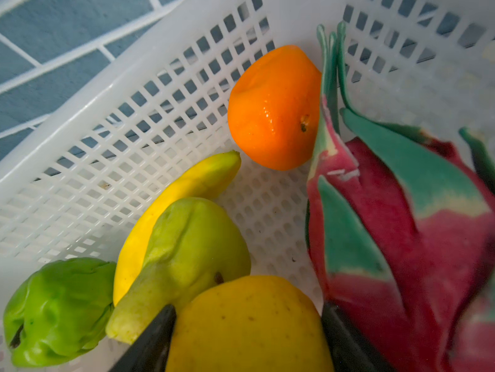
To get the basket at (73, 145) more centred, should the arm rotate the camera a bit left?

yes

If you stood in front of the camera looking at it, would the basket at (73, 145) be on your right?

yes

